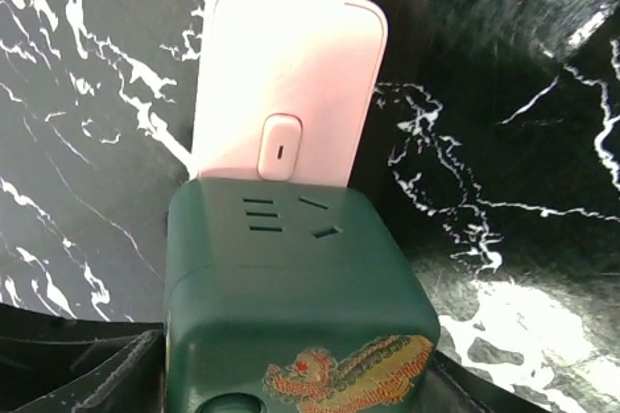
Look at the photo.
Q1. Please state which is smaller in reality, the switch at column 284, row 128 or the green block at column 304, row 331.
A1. switch

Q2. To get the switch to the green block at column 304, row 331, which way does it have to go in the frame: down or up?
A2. down

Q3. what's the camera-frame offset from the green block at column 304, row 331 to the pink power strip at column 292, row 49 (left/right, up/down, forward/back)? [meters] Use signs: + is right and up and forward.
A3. (-0.002, 0.064, 0.021)

